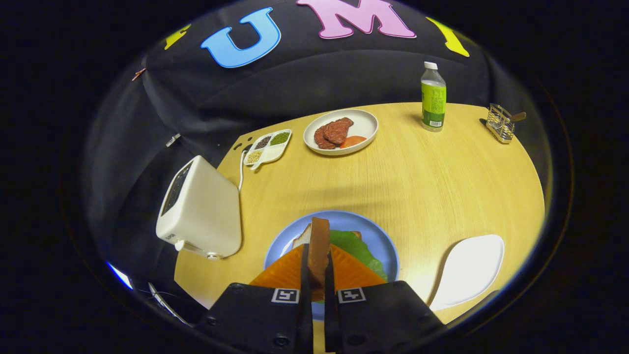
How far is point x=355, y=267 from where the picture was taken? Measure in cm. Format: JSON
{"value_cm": 10}
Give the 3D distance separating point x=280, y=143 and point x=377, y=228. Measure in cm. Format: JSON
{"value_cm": 38}
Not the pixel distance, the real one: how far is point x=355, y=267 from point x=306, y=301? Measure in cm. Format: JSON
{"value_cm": 5}
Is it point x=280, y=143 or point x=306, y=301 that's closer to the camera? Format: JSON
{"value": "point x=306, y=301"}
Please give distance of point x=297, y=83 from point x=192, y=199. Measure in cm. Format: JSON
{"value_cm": 53}
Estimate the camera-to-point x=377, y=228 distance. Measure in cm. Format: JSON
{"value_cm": 21}
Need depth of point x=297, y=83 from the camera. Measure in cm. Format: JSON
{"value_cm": 47}
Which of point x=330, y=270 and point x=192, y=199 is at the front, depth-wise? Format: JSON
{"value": "point x=330, y=270"}
